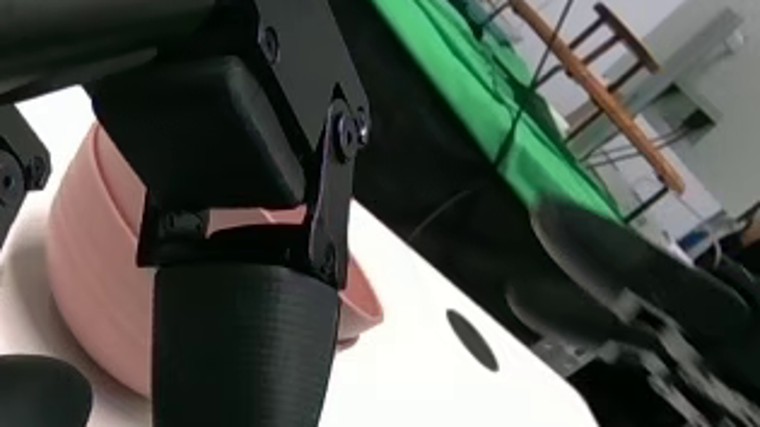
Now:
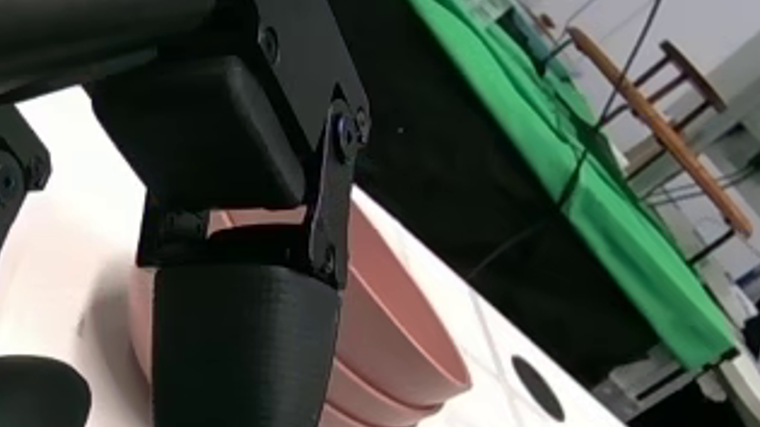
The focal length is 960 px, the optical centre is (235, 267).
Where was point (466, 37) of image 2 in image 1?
[402, 0]
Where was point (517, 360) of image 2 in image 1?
[451, 313]
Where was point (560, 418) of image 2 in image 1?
[494, 368]
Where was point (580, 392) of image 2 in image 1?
[515, 344]
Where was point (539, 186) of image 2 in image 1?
[475, 146]
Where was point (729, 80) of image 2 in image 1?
[664, 43]
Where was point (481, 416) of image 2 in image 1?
[412, 365]
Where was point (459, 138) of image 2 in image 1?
[396, 100]
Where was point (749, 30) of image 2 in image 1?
out of view
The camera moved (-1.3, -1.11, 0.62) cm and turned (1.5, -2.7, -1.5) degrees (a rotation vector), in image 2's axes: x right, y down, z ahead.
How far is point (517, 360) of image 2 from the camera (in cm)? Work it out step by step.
Same point in image 1: (451, 313)
Lens distortion: small
Without the rotation = (451, 313) rotated by (-1.5, 2.7, 1.5) degrees = (498, 345)
Disparity in x = 498 - 517 = -19 px
Pixels from centre = 498 - 235 = 263 px
Depth = (focal length × move right - pixels from centre × move ahead) / disparity = (960 × (-1.3) - 263 × 0.62) / (-19) = (-1248 - 163.06) / (-19) = -1411.06 / (-19) = 74.3 cm
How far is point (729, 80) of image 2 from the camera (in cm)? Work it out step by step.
Same point in image 1: (664, 43)
Lens distortion: small
Without the rotation = (664, 43) rotated by (-1.5, 2.7, 1.5) degrees = (722, 77)
Disparity in x = 722 - 729 = -7 px, too small to triangulate
Depth ≈ 182.7 cm
